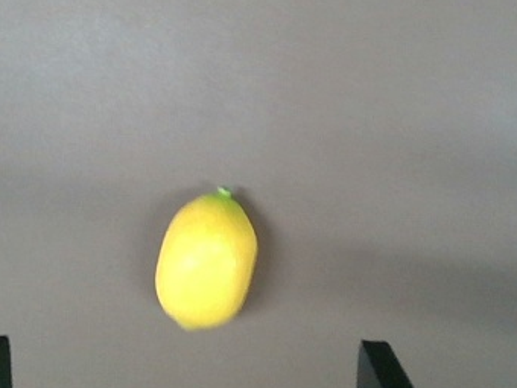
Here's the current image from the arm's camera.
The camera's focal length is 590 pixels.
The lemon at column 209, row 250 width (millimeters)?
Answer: 57 mm
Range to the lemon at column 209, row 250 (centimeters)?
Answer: 35.2 cm
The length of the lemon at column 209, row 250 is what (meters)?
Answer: 0.089 m
